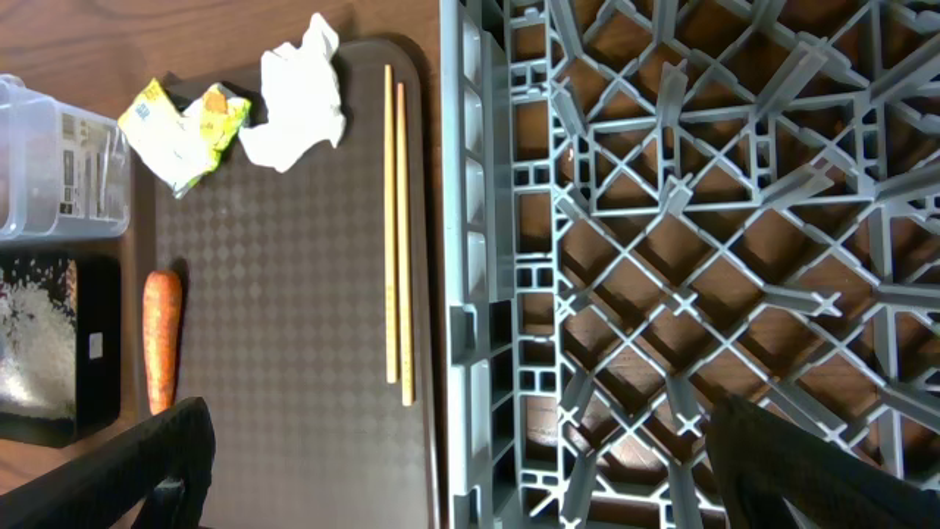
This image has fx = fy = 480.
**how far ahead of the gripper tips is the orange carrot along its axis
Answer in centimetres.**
29.2 centimetres.

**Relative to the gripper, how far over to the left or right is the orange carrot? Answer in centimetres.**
Left: 26.6 centimetres.

